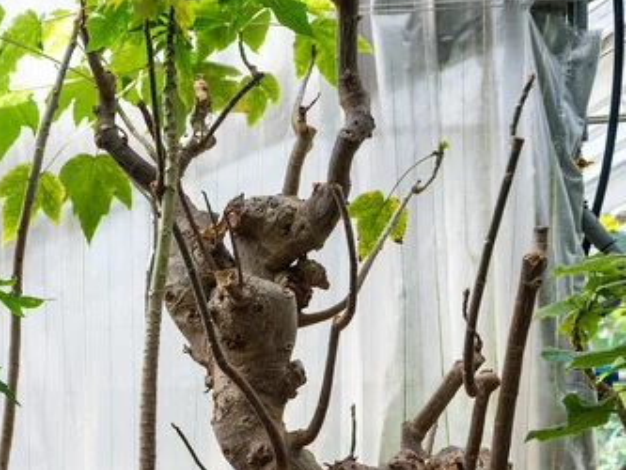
From the camera, how far is the thin branch near (508, 405) (m)? A rough figure will do. Digits only. -> 1.4
what is distance of the green palmate leaf near (578, 418) to the camera
(in m) A rough figure will do. Digits only. -> 1.5
Say which is more distant from the camera: point (463, 34) or the plant stem near (6, 420). -> point (463, 34)
Can you tell how far point (53, 324) is from the camera (m)? A rough figure will do. Digits only. -> 2.6
How far from the camera would you say point (121, 290) is (m)? A rough figure will do. Digits only. -> 2.6
